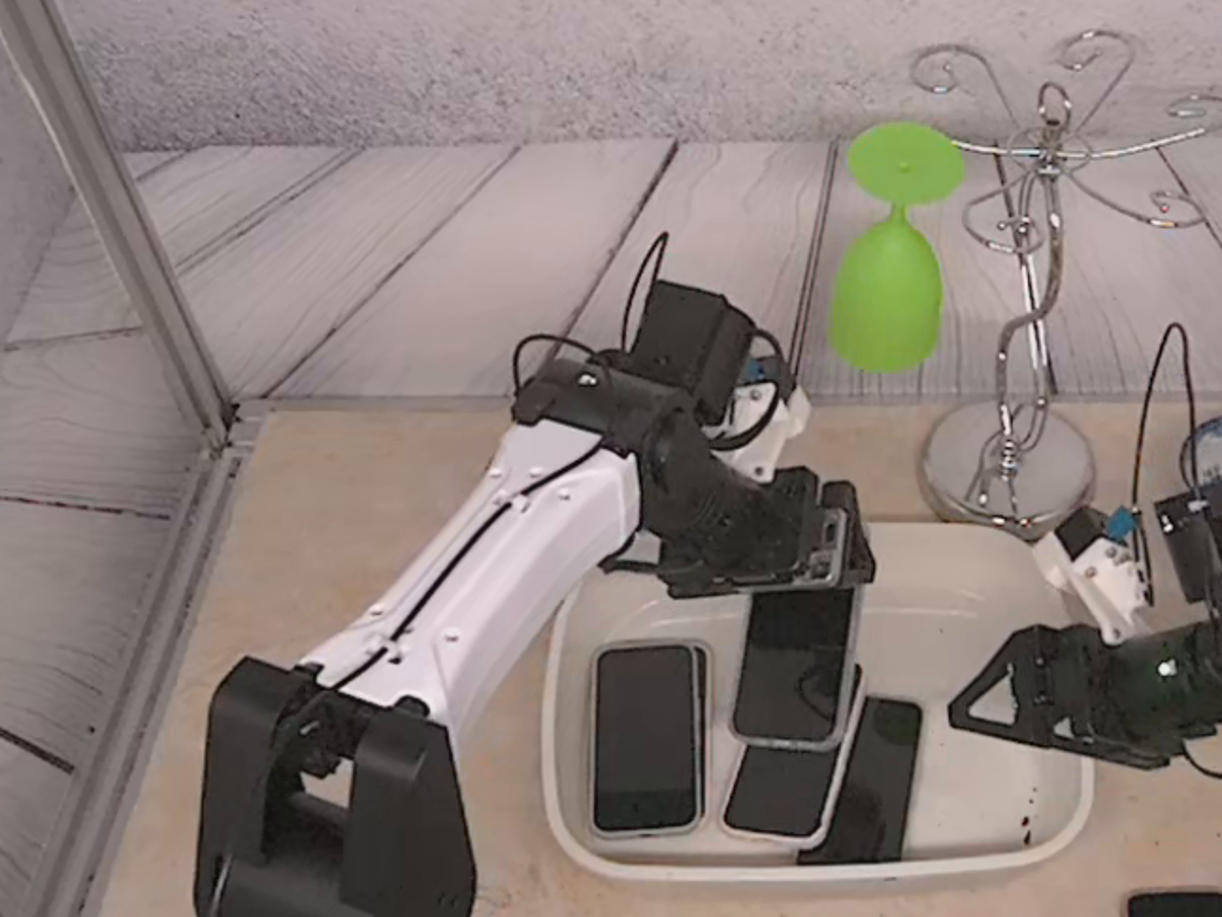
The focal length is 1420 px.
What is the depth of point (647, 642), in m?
1.056
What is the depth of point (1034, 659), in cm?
79.3
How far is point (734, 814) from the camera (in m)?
0.970
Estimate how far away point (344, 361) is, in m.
1.241
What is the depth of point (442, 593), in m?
0.580
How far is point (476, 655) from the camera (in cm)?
57.2
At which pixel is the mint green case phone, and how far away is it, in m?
(653, 727), 0.983 m
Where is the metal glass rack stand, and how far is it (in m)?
(1019, 465), 1.174 m
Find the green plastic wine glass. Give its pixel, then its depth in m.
(883, 312), 0.994 m
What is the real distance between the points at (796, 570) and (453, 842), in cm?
30.0
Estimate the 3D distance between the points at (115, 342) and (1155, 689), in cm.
85.4
